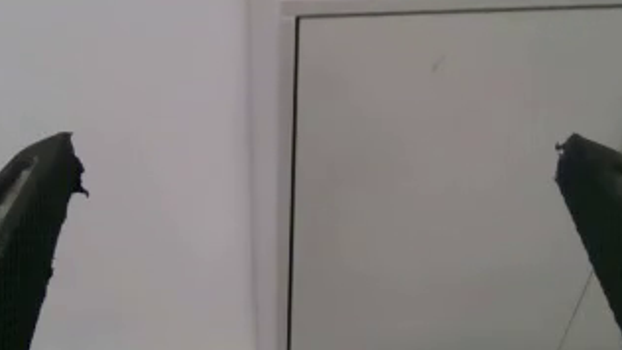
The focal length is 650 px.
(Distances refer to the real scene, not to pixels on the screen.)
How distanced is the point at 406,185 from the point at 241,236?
0.436m

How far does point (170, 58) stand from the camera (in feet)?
2.332

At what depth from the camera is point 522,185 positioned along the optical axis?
496mm

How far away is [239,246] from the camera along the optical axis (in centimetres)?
87.7

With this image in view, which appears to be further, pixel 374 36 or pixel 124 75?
pixel 124 75

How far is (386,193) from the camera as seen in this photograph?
474 mm

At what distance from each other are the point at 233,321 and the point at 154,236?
20.6 centimetres

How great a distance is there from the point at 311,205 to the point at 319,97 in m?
0.091

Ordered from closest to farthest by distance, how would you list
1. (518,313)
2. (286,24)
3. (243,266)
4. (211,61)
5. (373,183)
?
(286,24), (373,183), (518,313), (211,61), (243,266)

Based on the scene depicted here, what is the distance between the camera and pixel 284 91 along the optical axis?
40.3 cm

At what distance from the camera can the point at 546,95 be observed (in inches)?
17.67

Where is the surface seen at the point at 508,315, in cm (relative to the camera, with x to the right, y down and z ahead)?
(17.9, 13.0, 59.6)

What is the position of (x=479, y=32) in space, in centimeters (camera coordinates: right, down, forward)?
(10.4, -9.0, 40.9)

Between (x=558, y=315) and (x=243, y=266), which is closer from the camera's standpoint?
(x=558, y=315)

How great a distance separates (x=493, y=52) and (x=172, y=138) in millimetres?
454

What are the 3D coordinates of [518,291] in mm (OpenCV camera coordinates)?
(182, 104, 577)

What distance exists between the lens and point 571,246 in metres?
0.549

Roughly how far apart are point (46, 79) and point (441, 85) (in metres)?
0.476

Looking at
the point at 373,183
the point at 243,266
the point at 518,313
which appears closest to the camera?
the point at 373,183

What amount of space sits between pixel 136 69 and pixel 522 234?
17.62 inches

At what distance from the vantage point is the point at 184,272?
35.13 inches

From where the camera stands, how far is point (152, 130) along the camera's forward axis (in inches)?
29.81

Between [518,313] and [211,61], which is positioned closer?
[518,313]
